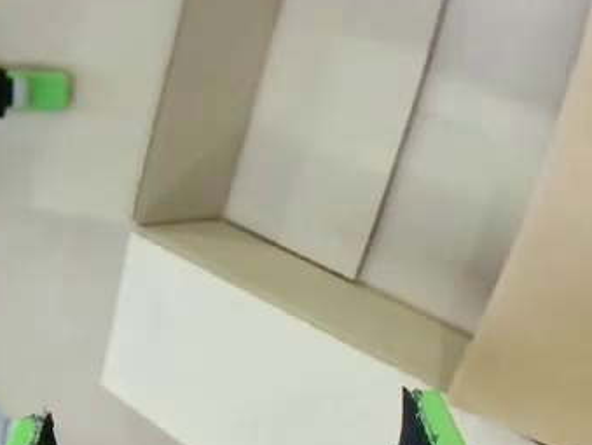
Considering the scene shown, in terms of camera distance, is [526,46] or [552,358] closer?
[552,358]

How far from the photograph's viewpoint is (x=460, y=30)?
1.373 ft

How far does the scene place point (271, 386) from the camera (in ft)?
1.305

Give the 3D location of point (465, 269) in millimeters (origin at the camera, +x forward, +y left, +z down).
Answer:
(424, -116, 31)

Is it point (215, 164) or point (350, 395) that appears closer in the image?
point (350, 395)

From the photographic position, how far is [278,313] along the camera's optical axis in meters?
0.392

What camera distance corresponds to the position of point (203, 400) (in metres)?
0.430

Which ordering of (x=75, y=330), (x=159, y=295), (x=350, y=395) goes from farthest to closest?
(x=75, y=330)
(x=159, y=295)
(x=350, y=395)

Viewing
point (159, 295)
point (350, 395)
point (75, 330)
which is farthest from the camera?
point (75, 330)

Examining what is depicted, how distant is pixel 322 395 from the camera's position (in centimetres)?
37.8

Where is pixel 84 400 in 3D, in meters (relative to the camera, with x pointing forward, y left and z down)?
(0.673, 0.237, 0.202)

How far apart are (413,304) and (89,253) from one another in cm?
36.8

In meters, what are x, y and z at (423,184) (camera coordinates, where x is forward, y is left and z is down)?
(0.439, -0.089, -0.027)

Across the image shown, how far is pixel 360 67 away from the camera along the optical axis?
46.5 centimetres

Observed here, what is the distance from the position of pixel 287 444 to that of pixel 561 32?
320 mm

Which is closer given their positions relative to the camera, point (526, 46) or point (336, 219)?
point (526, 46)

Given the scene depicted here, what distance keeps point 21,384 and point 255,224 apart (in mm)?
434

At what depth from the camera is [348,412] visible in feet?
1.205

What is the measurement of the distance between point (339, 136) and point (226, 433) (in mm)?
232

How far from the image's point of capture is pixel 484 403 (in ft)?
0.962

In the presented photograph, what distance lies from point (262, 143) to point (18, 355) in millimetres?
459

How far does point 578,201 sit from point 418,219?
182 mm

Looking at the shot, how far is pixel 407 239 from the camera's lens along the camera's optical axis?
0.448 meters
